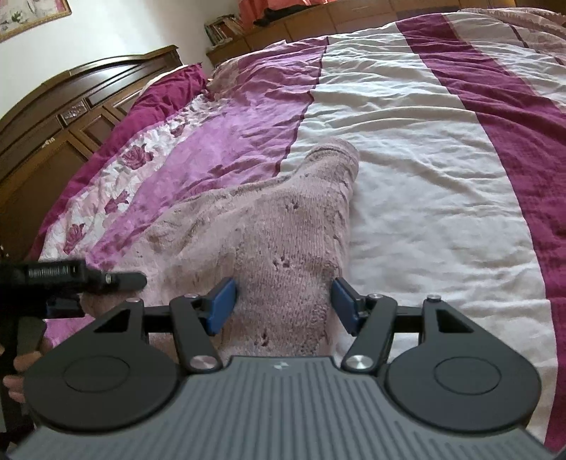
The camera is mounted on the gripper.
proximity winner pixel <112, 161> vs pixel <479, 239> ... Pixel <479, 239>.
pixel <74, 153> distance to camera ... 902mm.
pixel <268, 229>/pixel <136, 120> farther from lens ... Pixel <136, 120>.
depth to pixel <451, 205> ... 207mm.
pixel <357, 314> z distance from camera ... 93mm.
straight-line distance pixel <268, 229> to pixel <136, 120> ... 970mm.
